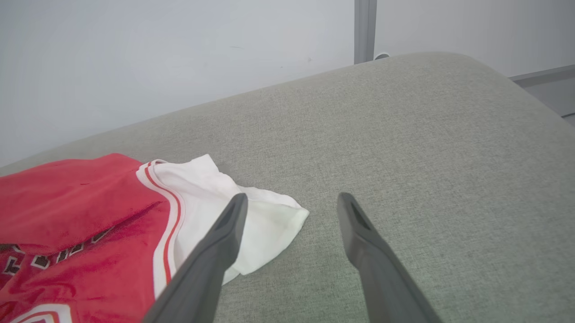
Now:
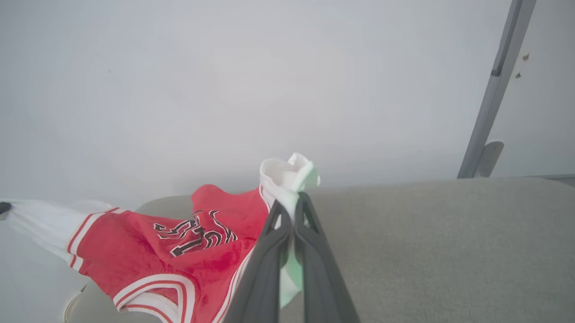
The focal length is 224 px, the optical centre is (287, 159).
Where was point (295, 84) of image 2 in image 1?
out of view
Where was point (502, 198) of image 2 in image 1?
[382, 62]
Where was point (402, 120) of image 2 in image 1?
[279, 17]
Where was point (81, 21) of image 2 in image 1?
out of view
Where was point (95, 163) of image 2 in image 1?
out of view
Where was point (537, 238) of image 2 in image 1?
[419, 79]
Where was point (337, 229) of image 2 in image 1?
[207, 125]
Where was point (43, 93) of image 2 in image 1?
out of view
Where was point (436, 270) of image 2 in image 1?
[320, 126]
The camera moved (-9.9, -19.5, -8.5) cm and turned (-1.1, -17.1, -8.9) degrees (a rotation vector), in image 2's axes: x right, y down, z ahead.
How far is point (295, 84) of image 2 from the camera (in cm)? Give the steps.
Match in image 1: out of view, so can't triangulate
Depth by eye ≈ 48.2 cm
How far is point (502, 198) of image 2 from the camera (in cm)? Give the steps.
Match in image 1: (382, 62)
Lens distortion: too large to triangulate
Depth by eye ≈ 37.2 cm
